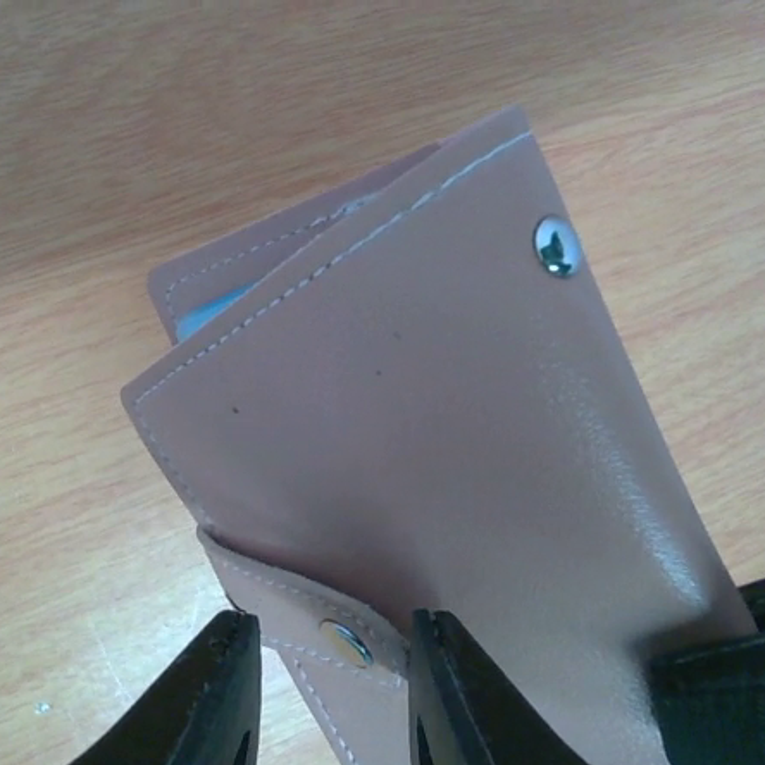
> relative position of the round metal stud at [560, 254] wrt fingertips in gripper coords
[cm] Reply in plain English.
2.4 centimeters right, 5.5 centimeters up and 0.2 centimeters forward in the gripper frame.
